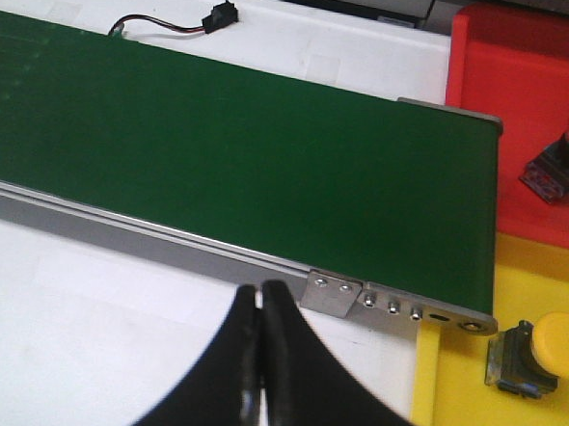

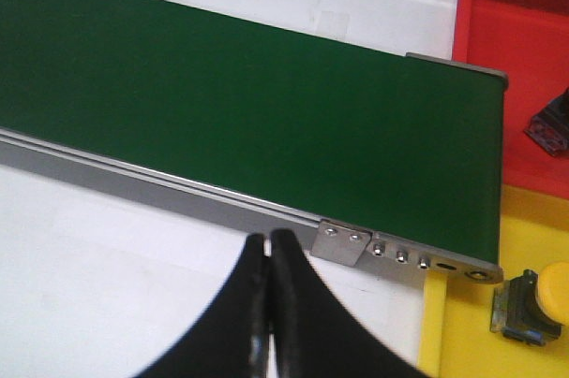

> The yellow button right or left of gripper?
right
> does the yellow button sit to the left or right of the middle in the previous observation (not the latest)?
right
